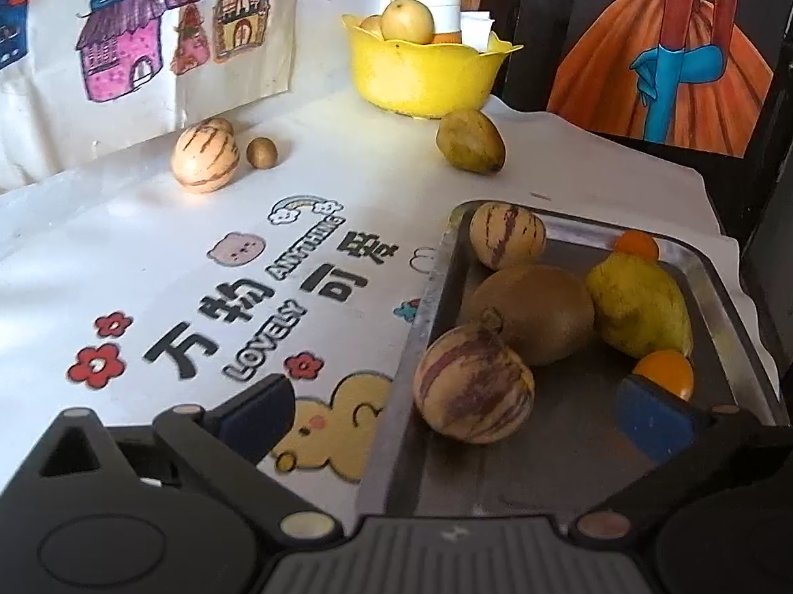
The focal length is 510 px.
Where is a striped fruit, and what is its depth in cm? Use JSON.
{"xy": [471, 385], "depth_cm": 18.1}
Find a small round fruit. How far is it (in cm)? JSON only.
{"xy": [407, 20], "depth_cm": 45.6}
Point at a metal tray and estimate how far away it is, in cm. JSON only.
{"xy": [566, 458], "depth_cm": 20.4}
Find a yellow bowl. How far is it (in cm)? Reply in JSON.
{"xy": [434, 81], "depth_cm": 50.9}
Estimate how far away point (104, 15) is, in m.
0.248
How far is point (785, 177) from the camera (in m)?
1.360
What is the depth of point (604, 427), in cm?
22.2
